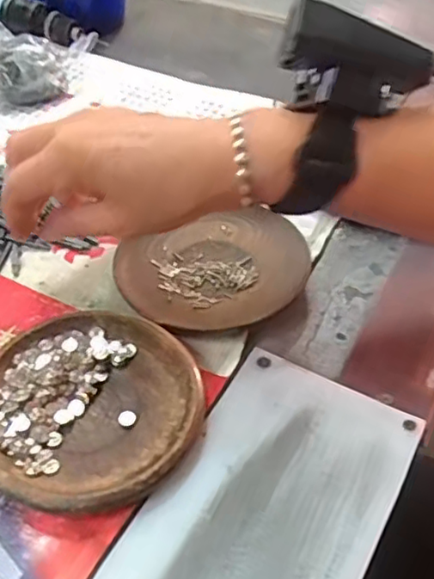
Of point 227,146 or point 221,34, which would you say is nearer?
point 227,146

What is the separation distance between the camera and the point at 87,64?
59.9 cm

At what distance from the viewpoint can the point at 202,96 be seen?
1.809 feet

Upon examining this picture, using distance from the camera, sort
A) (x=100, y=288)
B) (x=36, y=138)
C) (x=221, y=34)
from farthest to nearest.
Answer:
(x=221, y=34) > (x=100, y=288) > (x=36, y=138)

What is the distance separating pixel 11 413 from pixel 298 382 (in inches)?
5.71

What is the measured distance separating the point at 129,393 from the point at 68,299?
0.084 meters

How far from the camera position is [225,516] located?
27.6cm

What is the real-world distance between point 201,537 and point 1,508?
93mm

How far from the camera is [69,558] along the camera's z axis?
268 millimetres

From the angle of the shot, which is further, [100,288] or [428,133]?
[100,288]

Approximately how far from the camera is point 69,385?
320mm

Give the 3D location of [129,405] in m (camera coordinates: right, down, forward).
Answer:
(-0.045, 0.059, 0.320)

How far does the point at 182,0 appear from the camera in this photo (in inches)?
28.18

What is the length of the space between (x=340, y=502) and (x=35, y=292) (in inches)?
8.46

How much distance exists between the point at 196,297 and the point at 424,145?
0.152m

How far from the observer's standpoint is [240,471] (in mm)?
292

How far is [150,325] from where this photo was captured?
1.128ft

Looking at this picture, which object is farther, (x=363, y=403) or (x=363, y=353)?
(x=363, y=353)

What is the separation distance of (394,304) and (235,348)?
0.344 feet

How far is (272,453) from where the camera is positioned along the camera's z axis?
0.986ft

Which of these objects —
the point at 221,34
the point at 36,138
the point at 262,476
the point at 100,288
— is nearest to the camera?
the point at 262,476

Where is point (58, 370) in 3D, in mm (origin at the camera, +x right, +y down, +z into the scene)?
(-82, 42, 322)

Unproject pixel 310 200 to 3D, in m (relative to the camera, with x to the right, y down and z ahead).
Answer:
(0.047, -0.045, 0.315)
